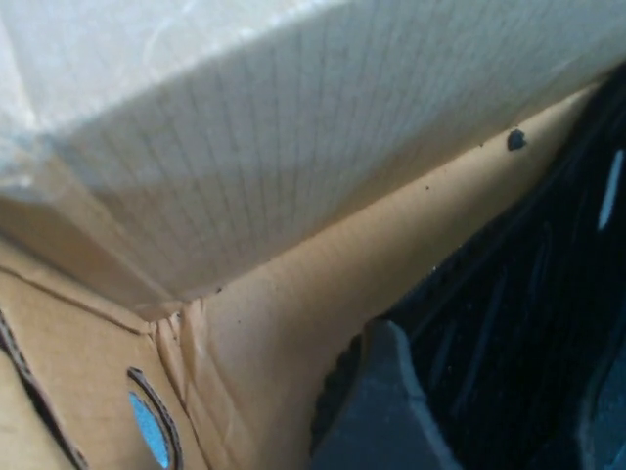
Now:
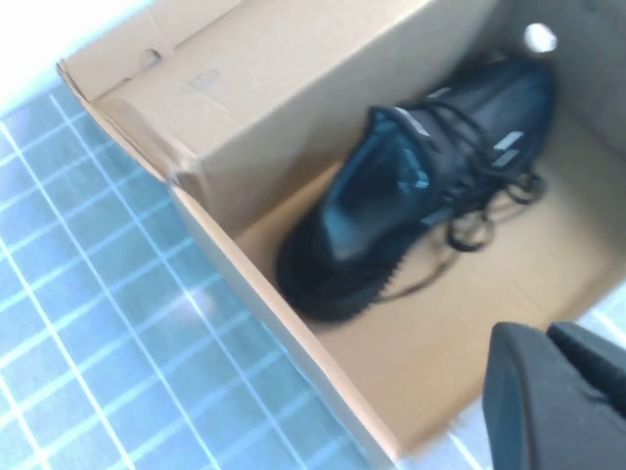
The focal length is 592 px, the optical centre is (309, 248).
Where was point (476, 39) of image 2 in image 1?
out of view
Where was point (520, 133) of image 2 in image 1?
out of view
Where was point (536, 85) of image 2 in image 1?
out of view
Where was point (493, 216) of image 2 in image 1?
out of view
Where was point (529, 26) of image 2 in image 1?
out of view
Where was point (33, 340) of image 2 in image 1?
out of view
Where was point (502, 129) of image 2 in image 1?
out of view
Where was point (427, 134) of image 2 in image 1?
out of view
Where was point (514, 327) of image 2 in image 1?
on the gripper
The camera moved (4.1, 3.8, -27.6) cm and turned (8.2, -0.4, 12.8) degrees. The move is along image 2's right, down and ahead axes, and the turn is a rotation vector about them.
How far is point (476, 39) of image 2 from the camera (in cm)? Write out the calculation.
Same point in image 1: out of view, so can't triangulate
Estimated depth ≈ 47.8 cm
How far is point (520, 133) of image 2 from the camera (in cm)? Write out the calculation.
Same point in image 1: out of view, so can't triangulate
Estimated depth ≈ 44.8 cm
